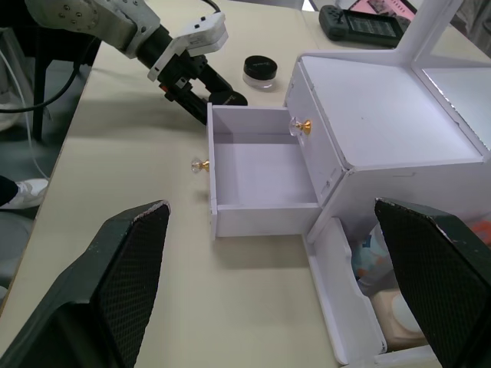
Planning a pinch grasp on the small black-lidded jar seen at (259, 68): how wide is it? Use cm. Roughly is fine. The small black-lidded jar seen at (259, 68) is approximately 5 centimetres in width.
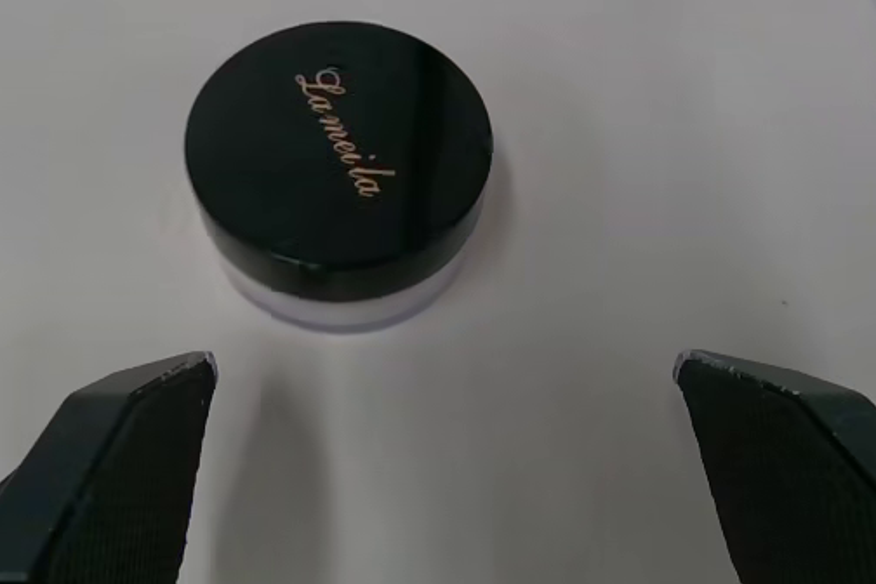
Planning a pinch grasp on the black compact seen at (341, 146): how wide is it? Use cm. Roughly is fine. The black compact seen at (341, 146) is approximately 5 centimetres in width.
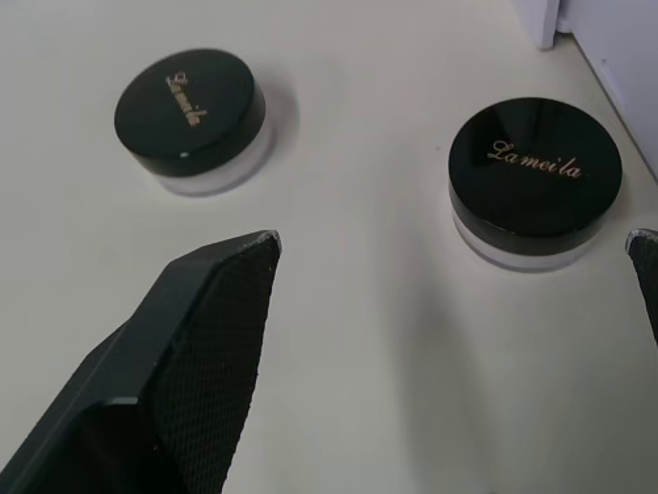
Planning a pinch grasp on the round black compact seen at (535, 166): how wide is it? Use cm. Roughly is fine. The round black compact seen at (535, 166) is approximately 5 centimetres in width.
